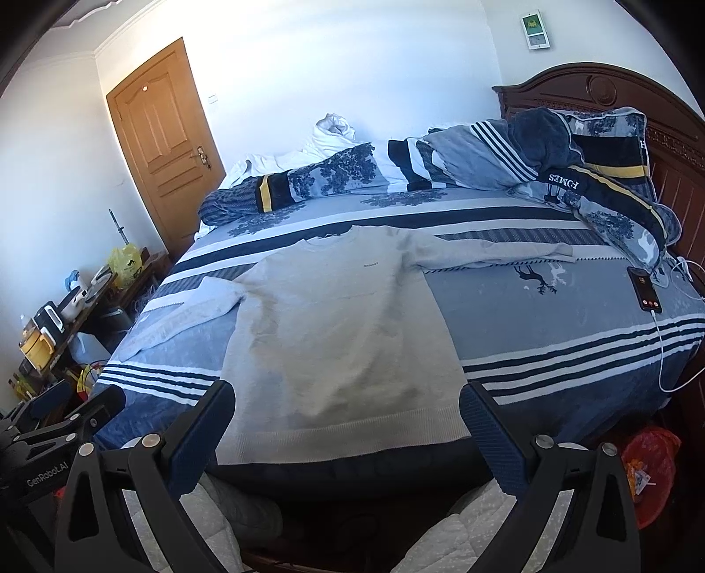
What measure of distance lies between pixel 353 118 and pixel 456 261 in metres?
1.748

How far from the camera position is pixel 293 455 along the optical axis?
341mm

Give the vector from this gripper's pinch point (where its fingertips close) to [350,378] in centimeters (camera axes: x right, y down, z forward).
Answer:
(0.2, 7.0, 25.5)

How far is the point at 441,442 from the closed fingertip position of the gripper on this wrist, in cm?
26.0

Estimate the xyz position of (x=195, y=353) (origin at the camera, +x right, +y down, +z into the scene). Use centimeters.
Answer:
(-34.1, 10.9, 53.2)

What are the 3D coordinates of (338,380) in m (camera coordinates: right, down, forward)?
(-0.014, 0.112, 0.391)

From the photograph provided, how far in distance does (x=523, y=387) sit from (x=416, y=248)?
0.400m

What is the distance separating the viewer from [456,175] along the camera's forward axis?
2.833 feet

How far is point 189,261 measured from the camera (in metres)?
1.003

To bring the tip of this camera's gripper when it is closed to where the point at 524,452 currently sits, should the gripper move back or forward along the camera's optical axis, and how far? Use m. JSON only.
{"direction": "back", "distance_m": 0.068}

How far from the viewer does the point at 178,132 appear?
1.643 meters

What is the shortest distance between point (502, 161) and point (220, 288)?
969mm

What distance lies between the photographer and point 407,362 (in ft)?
1.338

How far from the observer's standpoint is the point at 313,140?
1.274 meters

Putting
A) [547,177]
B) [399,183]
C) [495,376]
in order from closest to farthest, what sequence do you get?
1. [495,376]
2. [547,177]
3. [399,183]

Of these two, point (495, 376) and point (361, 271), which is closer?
point (495, 376)

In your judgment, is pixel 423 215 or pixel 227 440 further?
pixel 423 215

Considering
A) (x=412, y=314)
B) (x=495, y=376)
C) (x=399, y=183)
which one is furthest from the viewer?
(x=399, y=183)

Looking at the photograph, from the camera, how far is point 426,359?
1.339ft

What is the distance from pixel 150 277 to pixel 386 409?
2.013m

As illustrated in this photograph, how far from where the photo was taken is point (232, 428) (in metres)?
0.377

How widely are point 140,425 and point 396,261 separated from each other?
0.669 meters

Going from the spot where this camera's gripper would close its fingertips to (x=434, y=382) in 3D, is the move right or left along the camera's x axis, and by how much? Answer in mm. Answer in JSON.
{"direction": "right", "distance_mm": 124}

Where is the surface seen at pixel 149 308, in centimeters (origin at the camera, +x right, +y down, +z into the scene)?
(-72.3, 1.3, 79.3)

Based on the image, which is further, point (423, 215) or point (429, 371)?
point (423, 215)

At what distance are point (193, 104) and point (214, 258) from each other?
176.5cm

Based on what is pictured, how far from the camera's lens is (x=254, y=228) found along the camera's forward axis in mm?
1058
